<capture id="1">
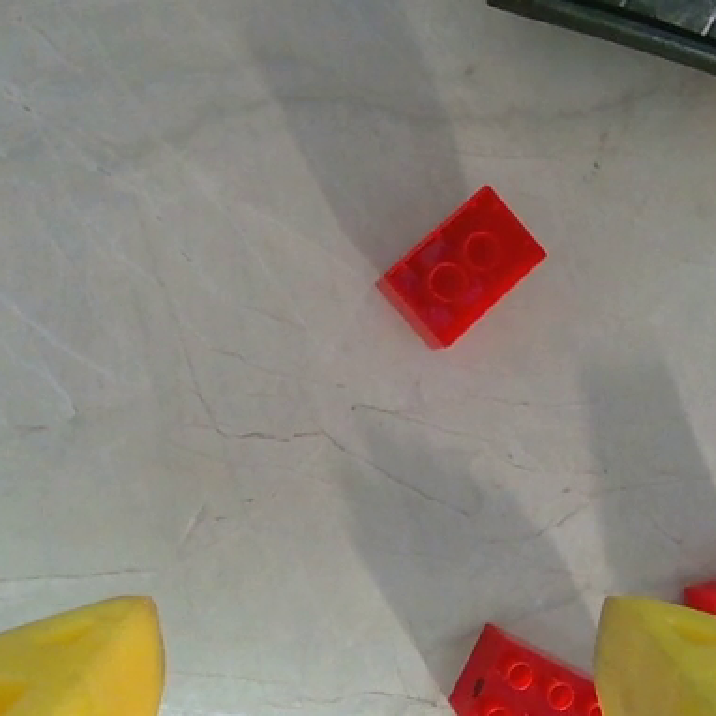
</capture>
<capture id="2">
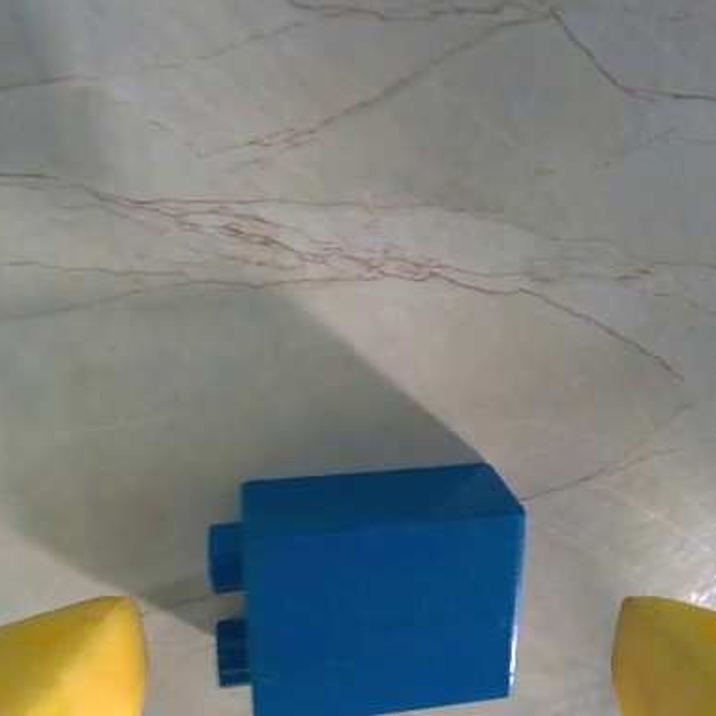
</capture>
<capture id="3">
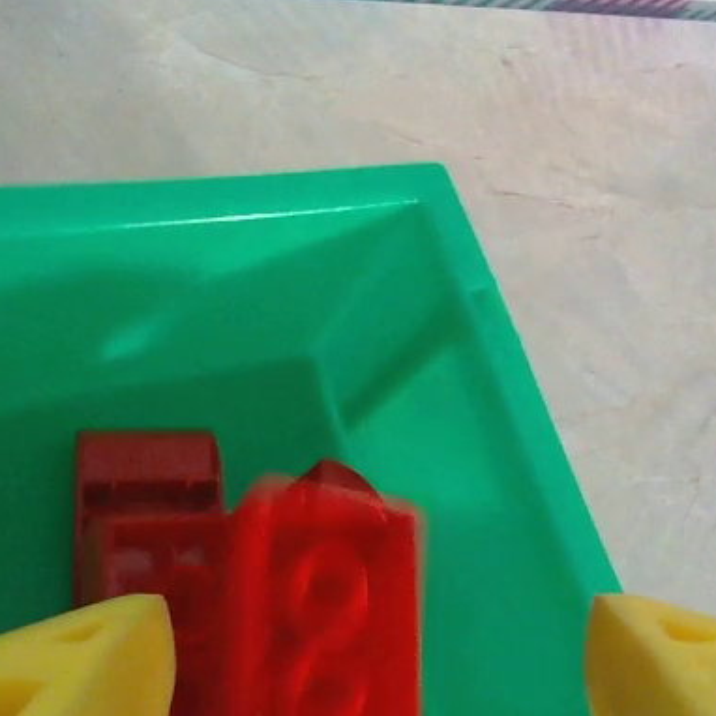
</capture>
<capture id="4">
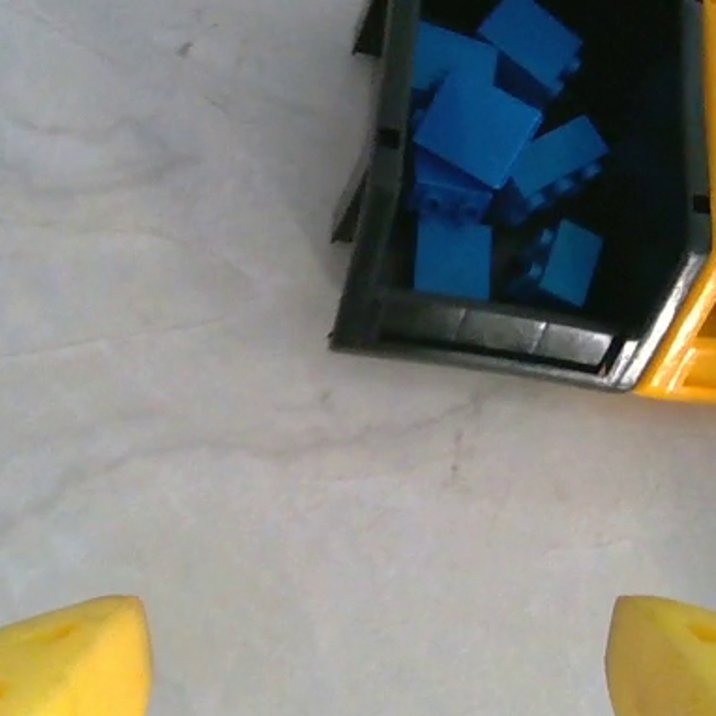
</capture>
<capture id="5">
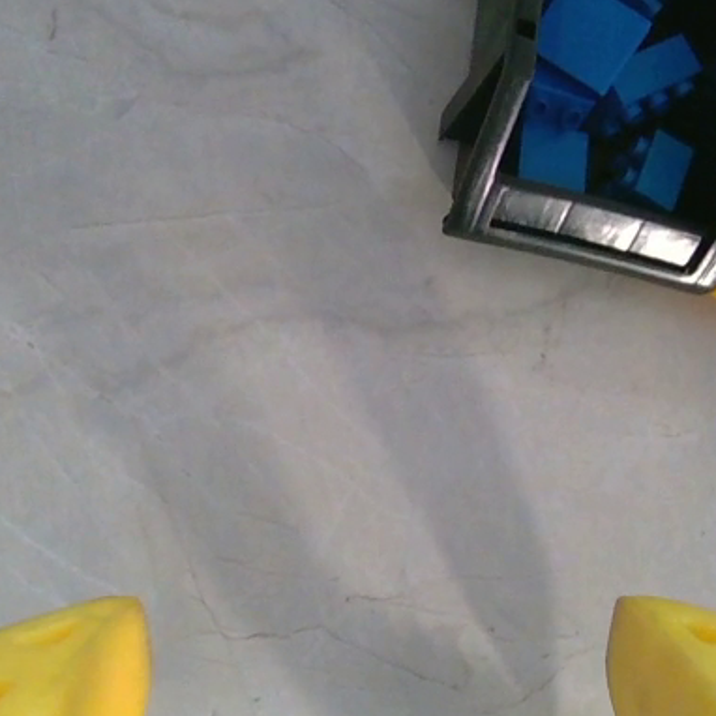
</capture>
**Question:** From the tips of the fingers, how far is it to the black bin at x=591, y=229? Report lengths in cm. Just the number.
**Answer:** 23.1

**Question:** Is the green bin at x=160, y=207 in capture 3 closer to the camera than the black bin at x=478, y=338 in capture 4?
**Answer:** Yes.

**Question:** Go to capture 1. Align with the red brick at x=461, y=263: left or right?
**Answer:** right

